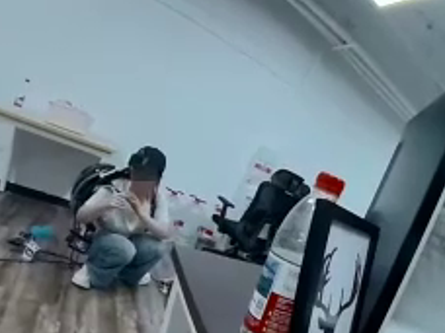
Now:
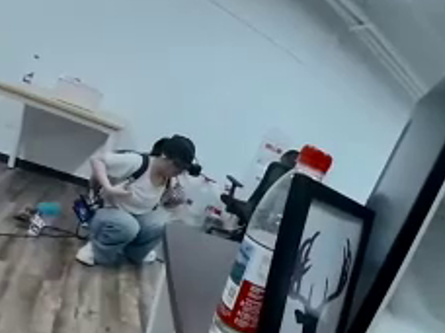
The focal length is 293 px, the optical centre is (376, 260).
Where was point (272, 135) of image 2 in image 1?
[261, 155]
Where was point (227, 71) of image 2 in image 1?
[215, 92]
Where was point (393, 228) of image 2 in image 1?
[396, 242]
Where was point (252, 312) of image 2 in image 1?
[281, 321]
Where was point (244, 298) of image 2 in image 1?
[272, 309]
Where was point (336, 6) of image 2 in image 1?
[320, 27]
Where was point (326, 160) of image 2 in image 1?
[339, 184]
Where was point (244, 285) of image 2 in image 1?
[272, 297]
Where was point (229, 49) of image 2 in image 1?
[216, 71]
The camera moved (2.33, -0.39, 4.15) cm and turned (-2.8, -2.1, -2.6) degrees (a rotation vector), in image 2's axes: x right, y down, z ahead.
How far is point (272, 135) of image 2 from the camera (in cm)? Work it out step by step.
In image 1: (261, 155)
Lens distortion: too large to triangulate
Depth by eye ~ 296.7 cm
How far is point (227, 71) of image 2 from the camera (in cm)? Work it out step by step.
In image 1: (215, 92)
Lens distortion: too large to triangulate
Depth by eye ~ 243.5 cm
